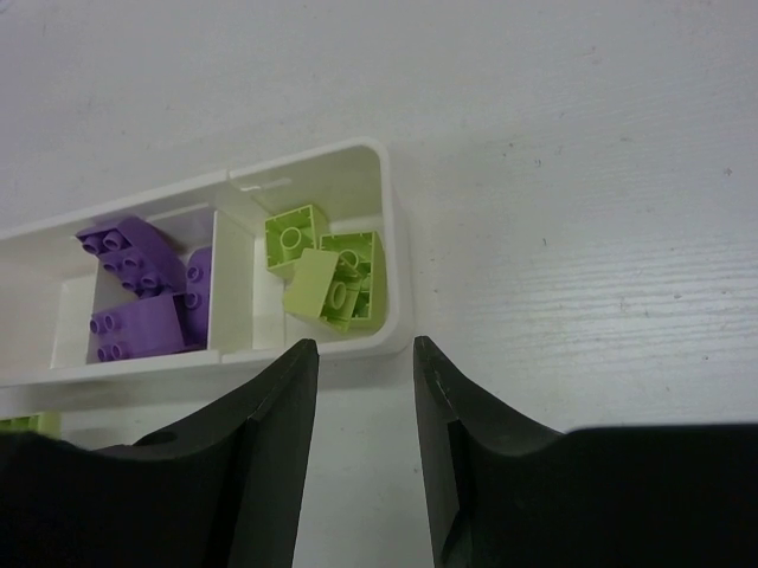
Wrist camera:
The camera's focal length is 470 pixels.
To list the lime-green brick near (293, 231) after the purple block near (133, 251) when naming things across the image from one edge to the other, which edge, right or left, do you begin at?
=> left
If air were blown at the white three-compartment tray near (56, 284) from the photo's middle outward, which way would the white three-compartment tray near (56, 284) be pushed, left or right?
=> left
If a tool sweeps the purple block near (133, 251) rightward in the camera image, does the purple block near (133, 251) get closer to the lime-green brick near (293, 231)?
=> yes
